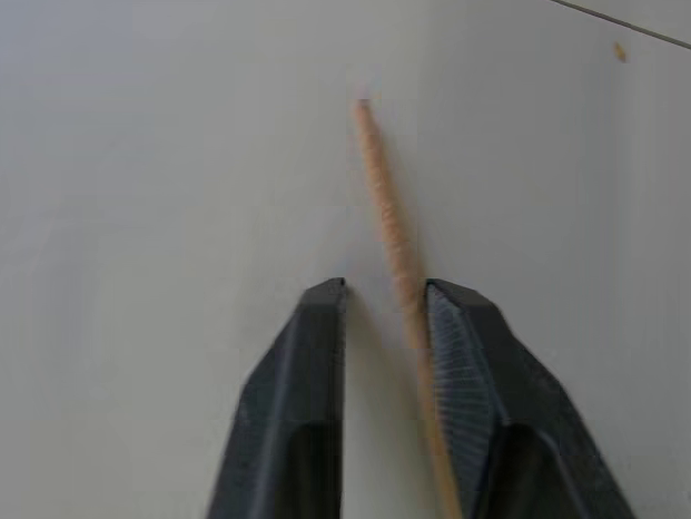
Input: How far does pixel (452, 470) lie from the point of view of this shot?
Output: 7.9 centimeters.
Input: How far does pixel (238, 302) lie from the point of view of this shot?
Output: 10.2 centimeters.
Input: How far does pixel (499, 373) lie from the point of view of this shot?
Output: 6.4 centimeters.
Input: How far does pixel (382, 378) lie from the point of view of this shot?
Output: 9.7 centimeters.
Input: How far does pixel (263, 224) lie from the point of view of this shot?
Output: 10.5 centimeters.
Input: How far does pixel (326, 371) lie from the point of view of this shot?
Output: 6.5 centimeters.
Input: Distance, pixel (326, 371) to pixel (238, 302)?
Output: 4.4 centimeters.
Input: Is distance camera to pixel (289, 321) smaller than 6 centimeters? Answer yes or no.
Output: No.
